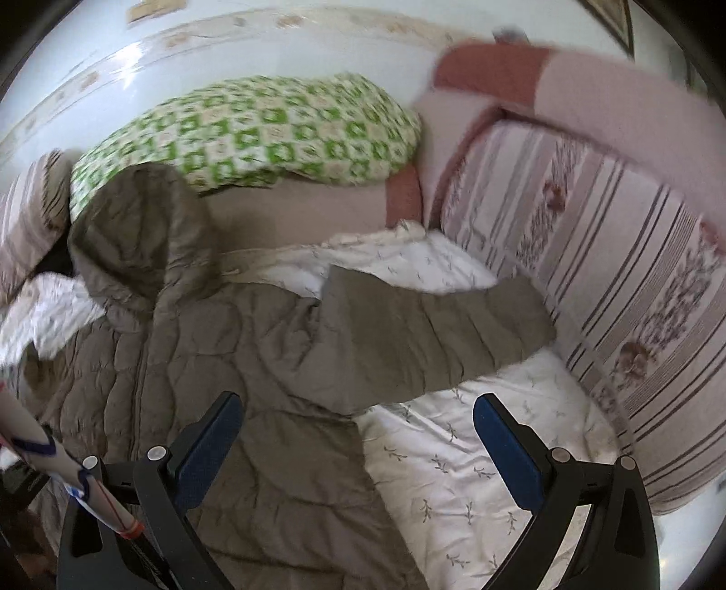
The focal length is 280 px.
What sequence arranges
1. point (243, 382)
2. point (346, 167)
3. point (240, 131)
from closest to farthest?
point (243, 382) < point (240, 131) < point (346, 167)

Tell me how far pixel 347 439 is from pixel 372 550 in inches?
4.64

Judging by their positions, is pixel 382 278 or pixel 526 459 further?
pixel 382 278

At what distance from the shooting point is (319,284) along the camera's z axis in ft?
1.520

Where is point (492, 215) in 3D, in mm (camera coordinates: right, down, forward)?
(257, -186, 466)

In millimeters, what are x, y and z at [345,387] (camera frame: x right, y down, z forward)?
(-12, 73, 269)

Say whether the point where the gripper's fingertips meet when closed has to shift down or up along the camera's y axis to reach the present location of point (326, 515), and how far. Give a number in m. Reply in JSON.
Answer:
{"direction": "down", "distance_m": 0.142}

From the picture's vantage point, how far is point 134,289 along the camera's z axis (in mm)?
365

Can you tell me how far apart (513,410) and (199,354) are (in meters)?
0.422

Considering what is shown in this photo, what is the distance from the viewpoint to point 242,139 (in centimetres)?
35.1

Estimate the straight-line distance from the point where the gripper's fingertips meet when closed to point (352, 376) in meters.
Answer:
0.146

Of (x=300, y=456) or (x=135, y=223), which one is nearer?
(x=300, y=456)

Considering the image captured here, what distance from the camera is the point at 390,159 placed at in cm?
48.5

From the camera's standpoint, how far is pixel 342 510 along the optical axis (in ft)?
0.664

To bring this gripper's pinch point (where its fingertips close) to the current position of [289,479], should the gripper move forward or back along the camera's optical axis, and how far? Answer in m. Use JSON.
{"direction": "forward", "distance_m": 0.093}

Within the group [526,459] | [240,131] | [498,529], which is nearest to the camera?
[526,459]

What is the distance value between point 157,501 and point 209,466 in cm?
3.0

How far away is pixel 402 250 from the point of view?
54.1 centimetres

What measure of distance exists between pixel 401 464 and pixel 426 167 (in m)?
0.602

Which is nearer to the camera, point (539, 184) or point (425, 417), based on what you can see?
point (425, 417)

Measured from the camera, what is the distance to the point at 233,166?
0.361 metres

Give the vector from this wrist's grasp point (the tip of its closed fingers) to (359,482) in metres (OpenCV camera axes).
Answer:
(-0.001, 0.120, 0.094)

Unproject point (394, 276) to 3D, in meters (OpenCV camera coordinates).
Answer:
(0.064, -0.065, 0.489)

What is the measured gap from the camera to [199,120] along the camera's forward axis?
32.8cm

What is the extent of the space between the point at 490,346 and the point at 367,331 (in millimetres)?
189

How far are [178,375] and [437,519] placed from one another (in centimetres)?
34.8

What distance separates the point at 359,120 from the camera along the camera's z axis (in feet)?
1.395
